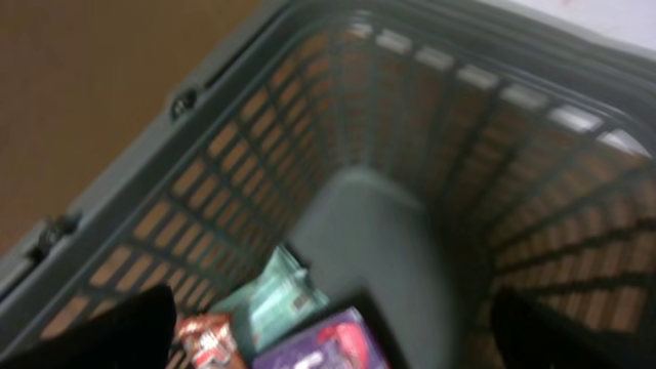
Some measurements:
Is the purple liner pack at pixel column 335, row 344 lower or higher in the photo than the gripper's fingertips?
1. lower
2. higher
1. lower
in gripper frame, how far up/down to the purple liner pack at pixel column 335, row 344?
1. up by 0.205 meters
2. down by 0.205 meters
2. down by 0.205 meters
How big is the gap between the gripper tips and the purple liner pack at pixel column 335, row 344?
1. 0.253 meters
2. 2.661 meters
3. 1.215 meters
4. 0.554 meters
1. 0.253 meters
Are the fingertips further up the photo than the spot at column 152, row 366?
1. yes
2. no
1. yes
